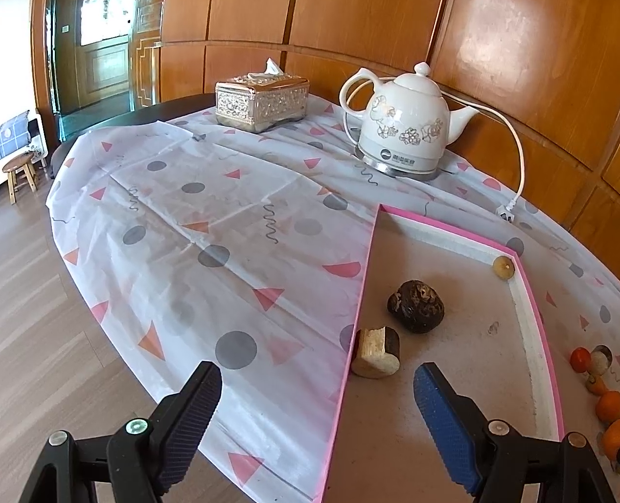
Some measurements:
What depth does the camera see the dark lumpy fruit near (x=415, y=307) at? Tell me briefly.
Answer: I'd estimate 8.9 in.
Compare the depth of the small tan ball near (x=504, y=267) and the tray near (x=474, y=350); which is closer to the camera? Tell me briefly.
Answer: The tray, by the look of it.
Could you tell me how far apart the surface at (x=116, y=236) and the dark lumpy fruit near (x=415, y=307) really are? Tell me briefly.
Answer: Estimated: 12.0 in.
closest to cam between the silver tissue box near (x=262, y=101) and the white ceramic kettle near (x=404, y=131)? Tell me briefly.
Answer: It's the white ceramic kettle.
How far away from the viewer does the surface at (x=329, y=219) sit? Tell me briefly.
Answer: Looks like 13.6 in.
